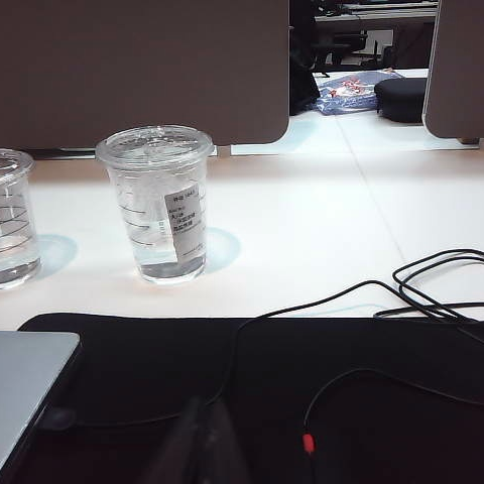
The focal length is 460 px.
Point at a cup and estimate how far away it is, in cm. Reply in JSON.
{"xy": [155, 163], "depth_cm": 35.5}
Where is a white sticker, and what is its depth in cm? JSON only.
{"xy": [182, 204], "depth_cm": 38.0}
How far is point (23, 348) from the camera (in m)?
0.313
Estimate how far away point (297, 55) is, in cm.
90.2
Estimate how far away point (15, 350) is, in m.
0.311
